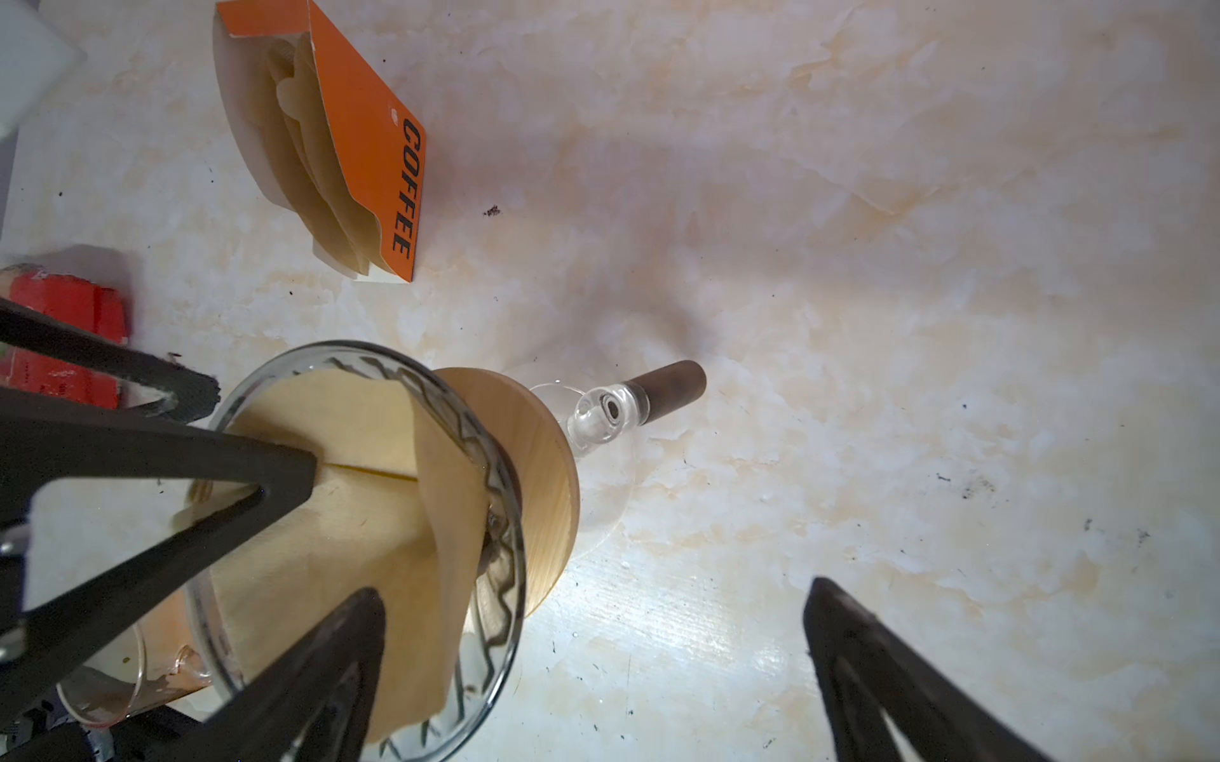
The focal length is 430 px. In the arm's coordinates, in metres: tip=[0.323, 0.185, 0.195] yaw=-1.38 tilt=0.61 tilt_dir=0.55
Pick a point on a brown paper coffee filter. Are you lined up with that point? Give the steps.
Brown paper coffee filter: pixel (370, 528)
Spot straight below the gripper: (658, 476)
Error right in the picture ≈ -0.084 m
Error up in the picture ≈ 0.003 m
Picture right, in the arm's axes = (cos(yaw), sin(yaw)) = (cos(-1.38), sin(-1.38)) = (0.190, -0.982)
Picture up, in the arm's axes = (-sin(yaw), cos(yaw)) = (0.982, 0.190)
Move = error right × picture right + error up × picture up = -0.084 × (0.190, -0.982) + 0.003 × (0.982, 0.190) = (-0.013, 0.083) m
New position = tip + move = (0.323, 0.185) + (-0.013, 0.083) = (0.310, 0.268) m
Distance to move = √((-0.013)² + 0.083²) = 0.084 m
Lined up (within 0.02 m)? 0.084 ≥ 0.02, so no
